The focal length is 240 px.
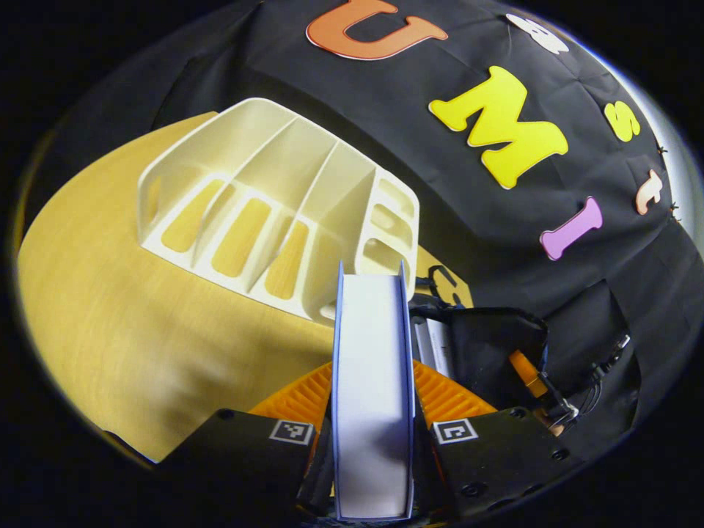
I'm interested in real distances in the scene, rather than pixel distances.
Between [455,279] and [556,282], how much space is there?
0.455 m

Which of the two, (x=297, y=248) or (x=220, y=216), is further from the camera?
(x=297, y=248)

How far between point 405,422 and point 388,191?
0.363 metres

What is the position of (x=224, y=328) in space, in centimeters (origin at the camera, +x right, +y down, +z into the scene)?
(-15.9, 8.9, 24.7)

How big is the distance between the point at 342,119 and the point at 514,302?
0.984 m

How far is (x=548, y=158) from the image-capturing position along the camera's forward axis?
42.2 centimetres

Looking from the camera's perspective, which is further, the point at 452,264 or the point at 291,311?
the point at 452,264

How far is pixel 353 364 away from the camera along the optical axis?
0.354 feet

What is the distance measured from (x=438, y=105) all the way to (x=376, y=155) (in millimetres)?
225

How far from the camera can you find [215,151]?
0.905 ft

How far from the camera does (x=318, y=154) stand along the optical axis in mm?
331

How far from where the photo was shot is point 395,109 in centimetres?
43.8

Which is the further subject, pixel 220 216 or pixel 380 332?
pixel 220 216

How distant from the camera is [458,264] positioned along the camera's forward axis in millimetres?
786

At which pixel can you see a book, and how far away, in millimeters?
[372, 381], 101 millimeters

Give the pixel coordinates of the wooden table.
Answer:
[122,337]

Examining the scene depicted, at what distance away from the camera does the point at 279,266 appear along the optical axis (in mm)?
354

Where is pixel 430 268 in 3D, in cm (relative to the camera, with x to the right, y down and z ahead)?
(24.8, 1.4, 71.0)

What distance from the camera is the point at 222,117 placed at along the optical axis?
0.685 feet

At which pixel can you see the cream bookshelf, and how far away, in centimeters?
(270, 212), 39.1 centimeters
